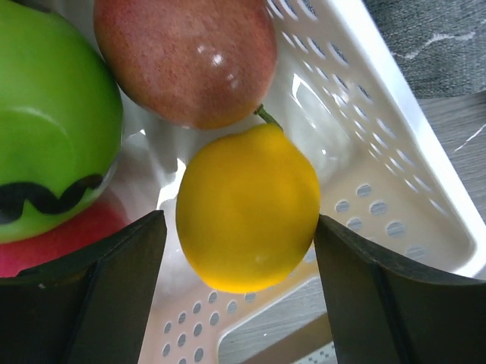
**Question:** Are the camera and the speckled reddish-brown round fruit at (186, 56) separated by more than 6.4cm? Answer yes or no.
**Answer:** Yes.

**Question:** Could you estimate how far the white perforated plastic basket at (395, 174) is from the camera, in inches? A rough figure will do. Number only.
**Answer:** 5

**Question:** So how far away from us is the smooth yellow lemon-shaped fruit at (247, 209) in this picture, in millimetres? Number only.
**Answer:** 110

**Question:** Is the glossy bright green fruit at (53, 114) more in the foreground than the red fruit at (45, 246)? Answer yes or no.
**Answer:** Yes.

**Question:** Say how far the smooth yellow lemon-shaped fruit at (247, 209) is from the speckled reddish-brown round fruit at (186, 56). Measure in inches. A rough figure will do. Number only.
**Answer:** 2

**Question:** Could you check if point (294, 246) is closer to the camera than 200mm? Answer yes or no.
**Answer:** Yes.

